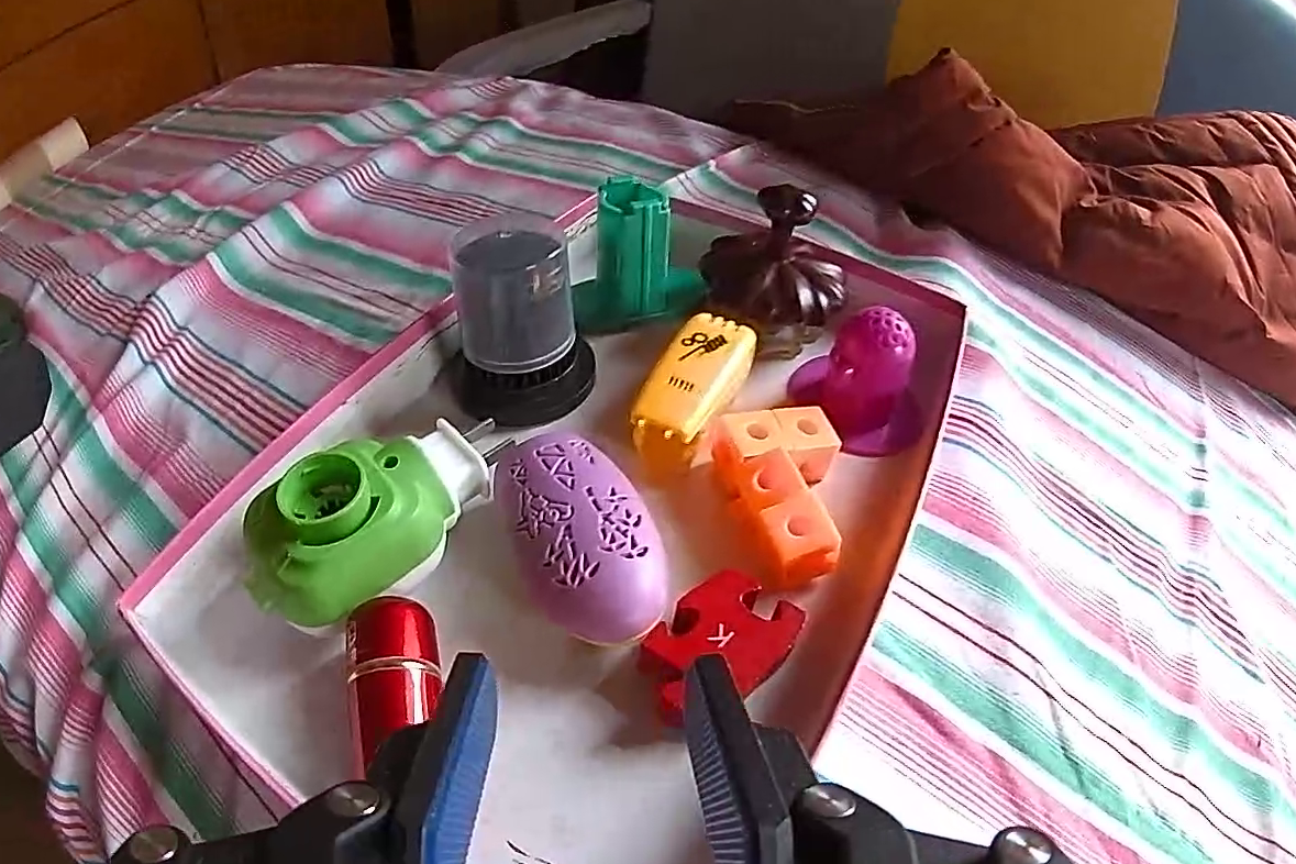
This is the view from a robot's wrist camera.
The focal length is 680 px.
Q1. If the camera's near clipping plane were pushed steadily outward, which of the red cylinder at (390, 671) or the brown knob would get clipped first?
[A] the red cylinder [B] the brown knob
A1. A

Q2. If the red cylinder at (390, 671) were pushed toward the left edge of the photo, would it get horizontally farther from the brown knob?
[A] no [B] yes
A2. B

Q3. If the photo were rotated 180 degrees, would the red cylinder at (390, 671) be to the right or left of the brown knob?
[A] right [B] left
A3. A

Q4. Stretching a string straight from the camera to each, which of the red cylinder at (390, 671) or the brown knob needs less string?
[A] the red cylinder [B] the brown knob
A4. A

